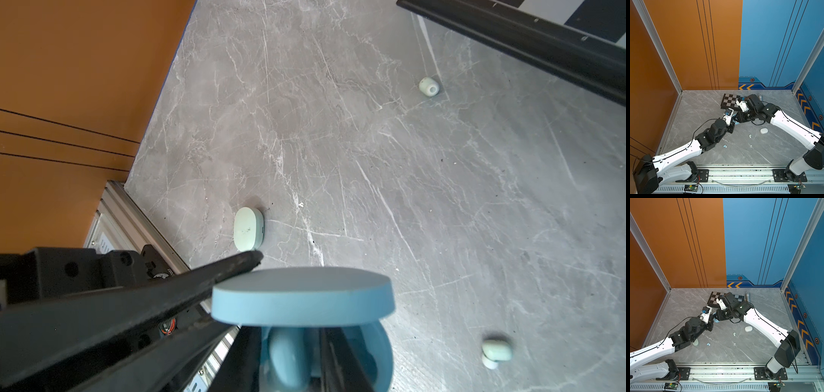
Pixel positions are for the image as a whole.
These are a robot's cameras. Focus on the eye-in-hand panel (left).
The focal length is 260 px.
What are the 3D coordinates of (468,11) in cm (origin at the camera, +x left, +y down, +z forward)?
(-15.0, -17.0, 25.5)

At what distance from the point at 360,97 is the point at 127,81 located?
48.9 centimetres

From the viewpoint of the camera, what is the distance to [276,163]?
0.371 meters

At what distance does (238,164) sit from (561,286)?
0.386 metres

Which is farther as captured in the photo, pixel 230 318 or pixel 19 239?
pixel 19 239

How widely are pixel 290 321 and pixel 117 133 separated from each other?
647 millimetres

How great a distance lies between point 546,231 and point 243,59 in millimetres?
436

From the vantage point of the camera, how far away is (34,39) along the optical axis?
0.356 m

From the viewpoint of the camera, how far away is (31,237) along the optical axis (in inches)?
19.45

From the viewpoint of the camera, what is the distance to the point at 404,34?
1.007 ft

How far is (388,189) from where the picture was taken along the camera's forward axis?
307 mm

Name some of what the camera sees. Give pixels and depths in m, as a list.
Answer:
- light blue earbud [285, 357]: 0.085 m
- light blue charging case [374, 362]: 0.099 m
- mint green case [248, 228]: 0.355 m

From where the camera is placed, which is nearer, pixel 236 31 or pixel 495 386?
pixel 495 386

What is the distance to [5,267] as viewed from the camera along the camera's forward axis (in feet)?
0.298

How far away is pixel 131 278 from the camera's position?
0.127 m

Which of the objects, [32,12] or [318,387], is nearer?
[318,387]

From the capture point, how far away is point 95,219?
0.570 m

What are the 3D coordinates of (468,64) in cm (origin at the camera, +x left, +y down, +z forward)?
(-16.3, -13.1, 28.0)
